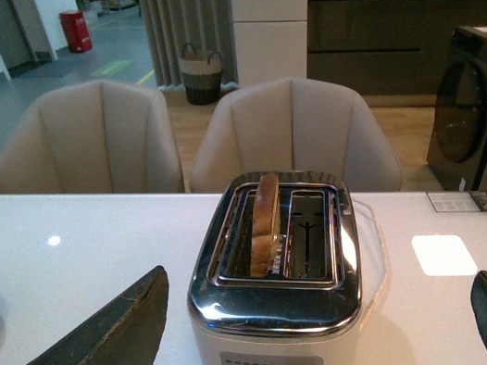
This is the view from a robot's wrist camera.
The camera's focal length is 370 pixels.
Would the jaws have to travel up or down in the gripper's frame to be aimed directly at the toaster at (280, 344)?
Down.
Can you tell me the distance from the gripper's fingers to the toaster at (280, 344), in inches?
8.0 in.
